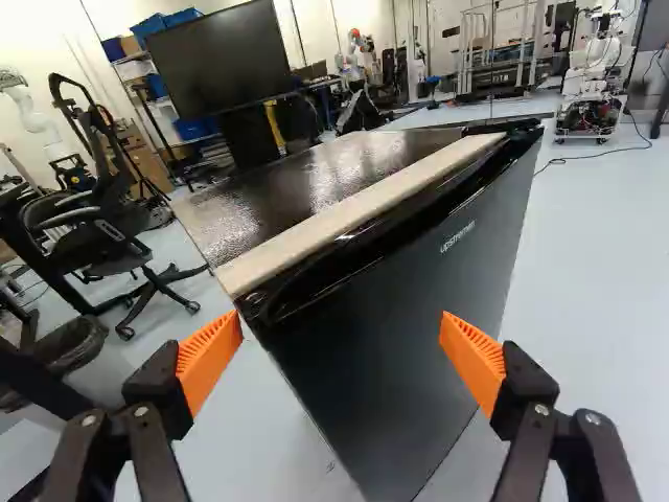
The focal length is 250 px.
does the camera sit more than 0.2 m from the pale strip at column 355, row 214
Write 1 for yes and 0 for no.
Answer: 1
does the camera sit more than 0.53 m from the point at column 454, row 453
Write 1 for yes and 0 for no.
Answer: 1
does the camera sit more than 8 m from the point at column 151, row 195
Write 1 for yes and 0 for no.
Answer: 0
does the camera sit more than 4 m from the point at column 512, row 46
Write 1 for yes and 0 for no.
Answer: 1
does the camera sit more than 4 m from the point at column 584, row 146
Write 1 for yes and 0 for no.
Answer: 0
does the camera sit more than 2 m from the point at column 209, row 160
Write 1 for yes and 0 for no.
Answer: 1
